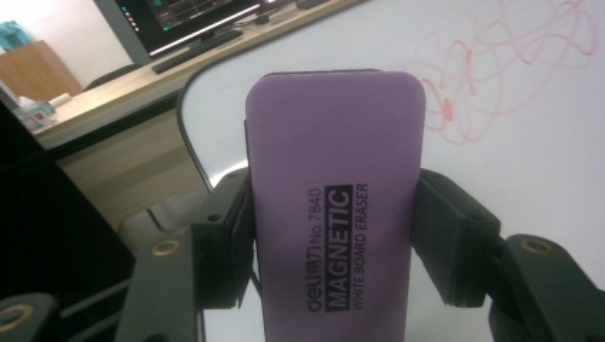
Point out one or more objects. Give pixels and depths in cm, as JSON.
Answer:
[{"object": "red scribble", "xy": [514, 70], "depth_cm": 19.8}, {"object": "eraser", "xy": [334, 207], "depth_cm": 8.7}, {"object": "whiteboard", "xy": [514, 178], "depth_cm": 18.8}]

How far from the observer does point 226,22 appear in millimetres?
1639

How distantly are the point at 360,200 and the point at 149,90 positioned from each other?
1374 millimetres

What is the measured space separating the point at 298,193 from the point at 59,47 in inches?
196.03

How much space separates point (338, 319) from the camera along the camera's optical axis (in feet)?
0.301

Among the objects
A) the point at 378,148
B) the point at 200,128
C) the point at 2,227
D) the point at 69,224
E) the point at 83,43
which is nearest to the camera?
the point at 378,148

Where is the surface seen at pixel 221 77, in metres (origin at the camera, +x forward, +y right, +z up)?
(0.189, -0.050, 0.057)

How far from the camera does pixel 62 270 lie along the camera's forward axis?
1.093 m

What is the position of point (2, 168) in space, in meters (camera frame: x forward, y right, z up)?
(0.893, -0.872, 0.007)

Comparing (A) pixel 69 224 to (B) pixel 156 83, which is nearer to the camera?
(A) pixel 69 224

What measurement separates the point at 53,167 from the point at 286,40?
1093 mm

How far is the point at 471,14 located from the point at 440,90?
0.058 meters

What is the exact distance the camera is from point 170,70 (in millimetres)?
1396

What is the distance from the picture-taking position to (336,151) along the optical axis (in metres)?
0.086

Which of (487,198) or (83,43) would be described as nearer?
(487,198)

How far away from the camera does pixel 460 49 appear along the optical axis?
19.8cm

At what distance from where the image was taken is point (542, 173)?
0.189 meters

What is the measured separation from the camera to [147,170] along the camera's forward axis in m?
1.232
